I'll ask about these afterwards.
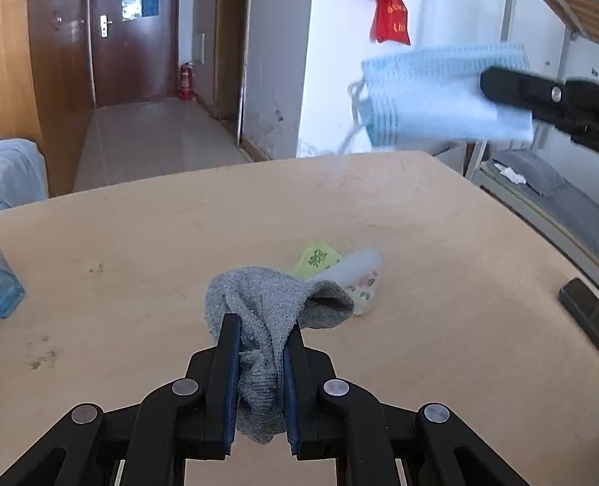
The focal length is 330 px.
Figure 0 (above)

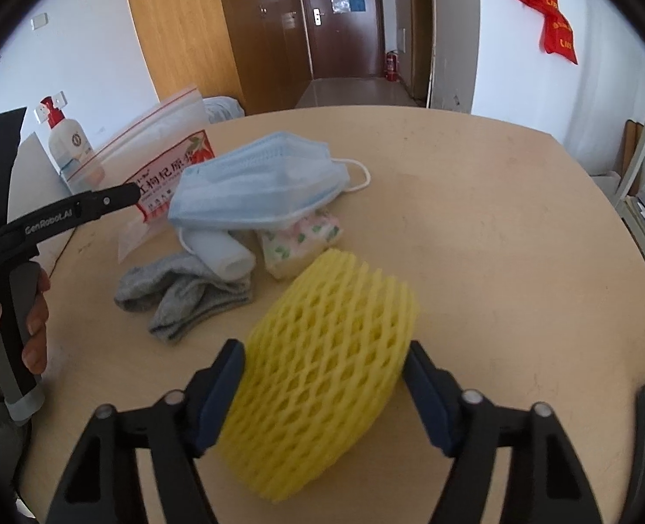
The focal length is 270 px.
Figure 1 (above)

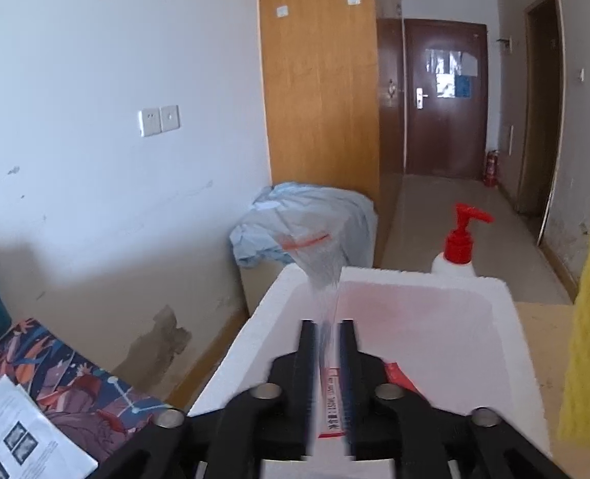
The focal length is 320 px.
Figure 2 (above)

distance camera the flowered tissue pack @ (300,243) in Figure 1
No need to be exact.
About 15 cm.
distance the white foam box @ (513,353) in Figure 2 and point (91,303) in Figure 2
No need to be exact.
I get 93 cm.
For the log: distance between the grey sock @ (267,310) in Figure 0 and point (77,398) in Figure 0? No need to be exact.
17 cm or so.
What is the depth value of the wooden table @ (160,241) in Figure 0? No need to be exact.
I'd say 32 cm.
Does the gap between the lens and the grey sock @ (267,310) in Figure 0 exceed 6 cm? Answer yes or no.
Yes
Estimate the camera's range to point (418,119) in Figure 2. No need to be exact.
Somewhere near 348 cm.
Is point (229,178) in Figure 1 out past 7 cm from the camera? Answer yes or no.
Yes
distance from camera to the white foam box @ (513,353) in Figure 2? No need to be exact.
14 cm, roughly.
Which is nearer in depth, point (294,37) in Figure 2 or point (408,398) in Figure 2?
Point (408,398) in Figure 2 is closer to the camera.
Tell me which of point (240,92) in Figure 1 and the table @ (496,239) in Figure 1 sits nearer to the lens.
Closer: the table @ (496,239) in Figure 1
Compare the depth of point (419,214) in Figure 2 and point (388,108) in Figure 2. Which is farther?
point (419,214) in Figure 2
